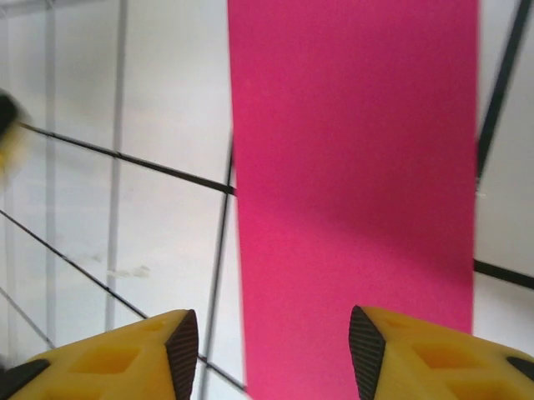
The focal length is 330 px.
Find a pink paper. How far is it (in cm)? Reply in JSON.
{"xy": [355, 91], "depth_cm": 12.0}
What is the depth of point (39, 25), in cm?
26.1
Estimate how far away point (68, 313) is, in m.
0.29
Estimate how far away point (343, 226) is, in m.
0.13
